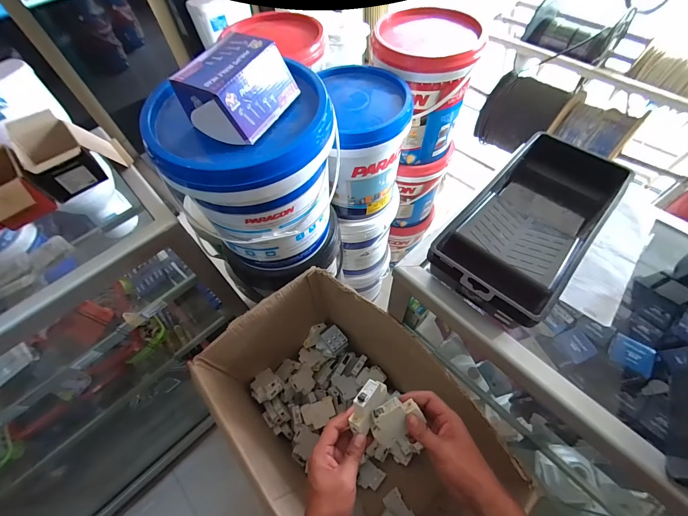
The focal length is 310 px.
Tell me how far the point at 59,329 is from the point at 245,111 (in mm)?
863

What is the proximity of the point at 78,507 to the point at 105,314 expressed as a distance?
837 millimetres

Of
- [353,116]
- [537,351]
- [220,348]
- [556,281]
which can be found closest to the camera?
[556,281]

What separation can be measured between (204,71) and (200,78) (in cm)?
1.9

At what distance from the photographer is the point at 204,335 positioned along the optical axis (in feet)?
2.998

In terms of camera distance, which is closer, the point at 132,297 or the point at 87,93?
the point at 132,297

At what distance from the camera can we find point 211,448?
1.352 m

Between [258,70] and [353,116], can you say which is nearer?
[258,70]

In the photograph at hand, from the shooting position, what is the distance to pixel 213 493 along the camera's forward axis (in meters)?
1.341

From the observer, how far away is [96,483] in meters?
1.060

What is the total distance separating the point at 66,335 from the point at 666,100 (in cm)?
210.3

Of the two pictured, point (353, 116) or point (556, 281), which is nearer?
point (556, 281)

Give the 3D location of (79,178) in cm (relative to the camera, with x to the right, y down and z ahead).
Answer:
(-51.1, -15.3, 59.6)

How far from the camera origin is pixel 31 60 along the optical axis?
5.571 ft

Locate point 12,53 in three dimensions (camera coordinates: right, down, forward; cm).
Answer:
(-181.7, -112.2, 168.9)

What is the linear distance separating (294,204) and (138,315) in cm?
46.0

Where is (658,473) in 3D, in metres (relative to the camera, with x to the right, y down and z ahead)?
(0.338, 0.232, 0.331)

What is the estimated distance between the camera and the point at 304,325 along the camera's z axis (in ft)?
3.011

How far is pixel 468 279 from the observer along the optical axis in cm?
37.0

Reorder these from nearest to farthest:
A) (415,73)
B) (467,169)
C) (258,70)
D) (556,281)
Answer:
(556,281)
(258,70)
(415,73)
(467,169)

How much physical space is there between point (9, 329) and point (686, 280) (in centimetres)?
97.7

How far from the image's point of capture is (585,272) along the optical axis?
462mm

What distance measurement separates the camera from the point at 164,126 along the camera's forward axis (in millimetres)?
489
